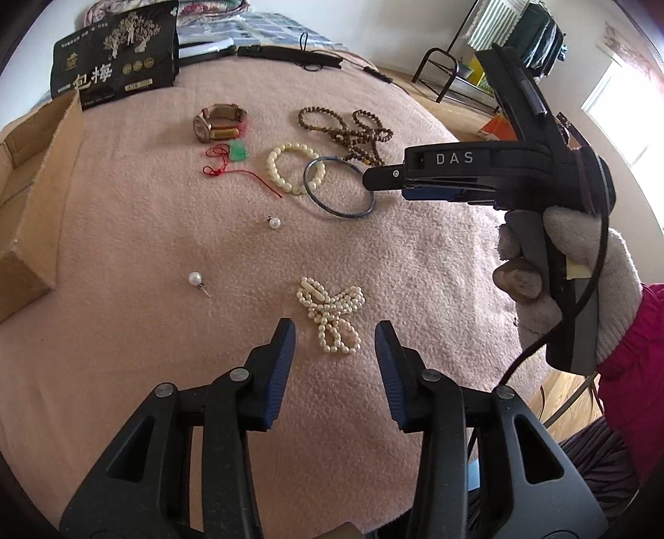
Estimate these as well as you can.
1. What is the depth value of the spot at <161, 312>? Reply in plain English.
The spot at <161, 312> is at a depth of 132 millimeters.
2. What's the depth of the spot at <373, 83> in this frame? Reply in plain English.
The spot at <373, 83> lies at roughly 413 millimeters from the camera.
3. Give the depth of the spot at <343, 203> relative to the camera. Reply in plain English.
The distance between the lens and the spot at <343, 203> is 219 millimeters.
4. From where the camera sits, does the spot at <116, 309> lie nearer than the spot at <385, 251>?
Yes.
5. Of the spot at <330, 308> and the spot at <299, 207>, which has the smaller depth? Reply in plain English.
Comparing the spot at <330, 308> and the spot at <299, 207>, the smaller distance from the camera belongs to the spot at <330, 308>.
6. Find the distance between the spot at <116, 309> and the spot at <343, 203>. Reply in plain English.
The estimated distance from the spot at <343, 203> to the spot at <116, 309> is 198 millimeters.
